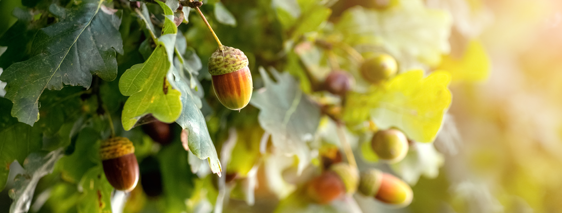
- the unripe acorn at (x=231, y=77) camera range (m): 0.16
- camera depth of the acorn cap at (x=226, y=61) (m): 0.16
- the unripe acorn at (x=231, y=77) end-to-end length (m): 0.03
